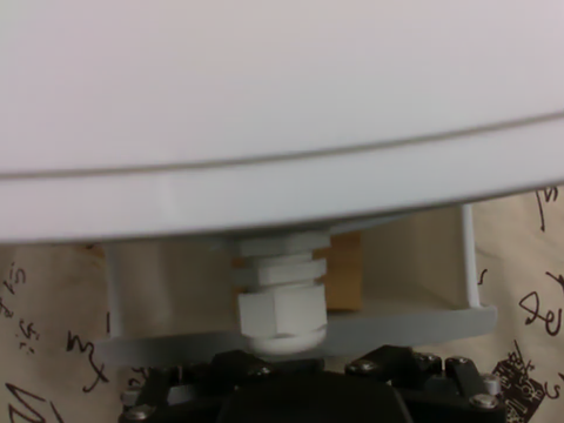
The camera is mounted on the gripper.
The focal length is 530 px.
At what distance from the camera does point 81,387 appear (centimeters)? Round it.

32 centimeters.

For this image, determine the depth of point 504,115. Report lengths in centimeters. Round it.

12 centimeters.

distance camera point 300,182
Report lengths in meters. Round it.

0.12 meters.

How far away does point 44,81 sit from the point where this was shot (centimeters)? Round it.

12 centimeters.

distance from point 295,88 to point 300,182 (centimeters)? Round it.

2 centimeters.

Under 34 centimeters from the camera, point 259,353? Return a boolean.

True

